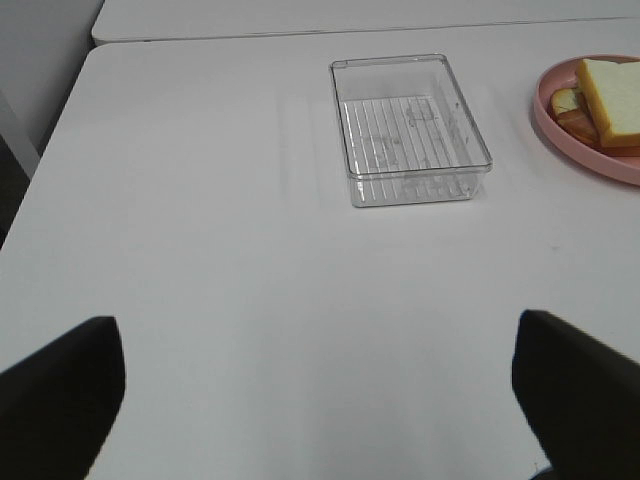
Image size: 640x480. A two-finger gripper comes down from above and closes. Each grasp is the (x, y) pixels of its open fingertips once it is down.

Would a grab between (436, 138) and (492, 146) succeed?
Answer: Yes

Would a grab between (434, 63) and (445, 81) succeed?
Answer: No

